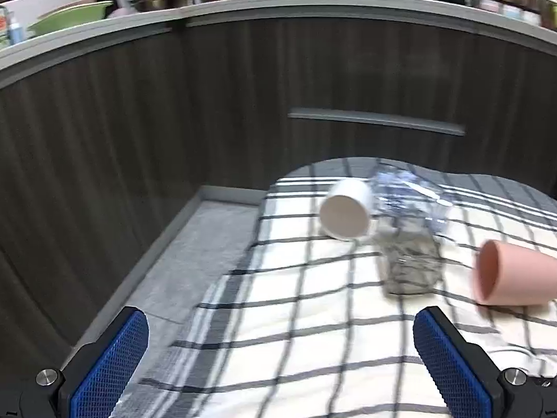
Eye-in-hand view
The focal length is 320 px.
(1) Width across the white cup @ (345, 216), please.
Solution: roughly 6.8 centimetres
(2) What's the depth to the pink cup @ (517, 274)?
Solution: It's 26.7 centimetres away.
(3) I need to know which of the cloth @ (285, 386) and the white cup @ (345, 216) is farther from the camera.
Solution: The white cup is further.
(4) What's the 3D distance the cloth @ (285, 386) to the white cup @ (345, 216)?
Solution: Approximately 21.9 centimetres.
